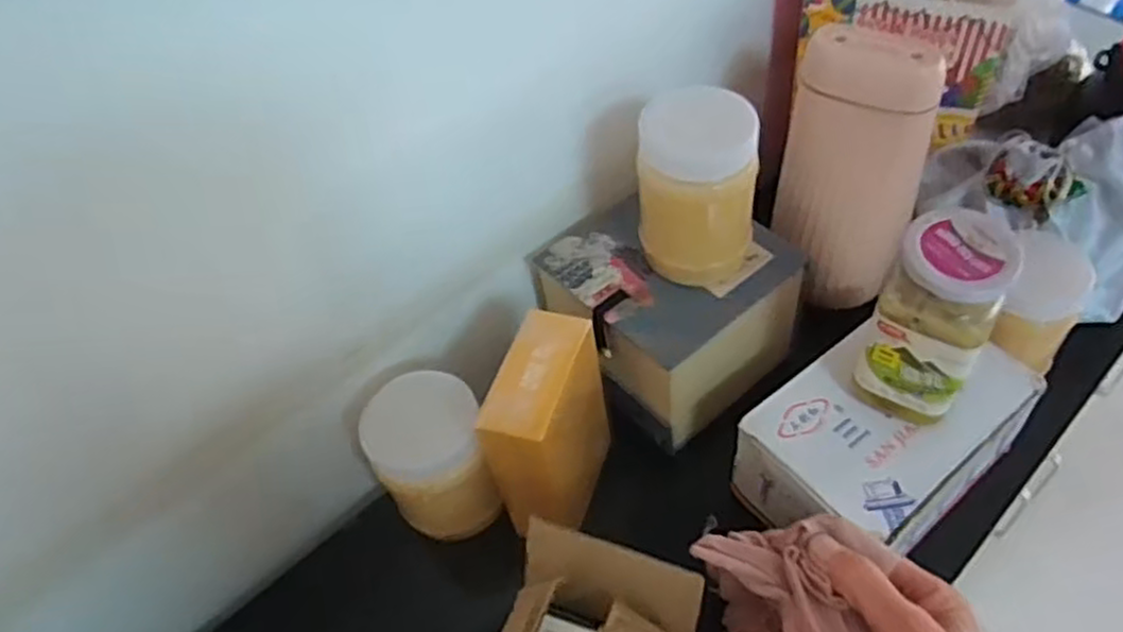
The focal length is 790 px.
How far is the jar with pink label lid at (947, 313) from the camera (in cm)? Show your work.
Edges: (979, 211), (892, 409)
Actual span: about 12.5 cm
Span in pixels = sqrt((979 - 892)^2 + (409 - 211)^2) = 216 px
Distance = focal length * actual span / span in pixels = 790 * 12.5 / 216 = 45.7 cm
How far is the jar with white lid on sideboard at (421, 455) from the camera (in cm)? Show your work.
Edges: (406, 372), (446, 541)
Actual span: about 10.7 cm
Span in pixels = sqrt((446 - 406)^2 + (541 - 372)^2) = 174 px
Distance = focal length * actual span / span in pixels = 790 * 10.7 / 174 = 48.6 cm
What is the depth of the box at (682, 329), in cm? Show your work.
Edges: (588, 216), (741, 399)
Actual span: about 17.5 cm
Span in pixels = sqrt((741 - 588)^2 + (399 - 216)^2) = 239 px
Distance = focal length * actual span / span in pixels = 790 * 17.5 / 239 = 57.8 cm
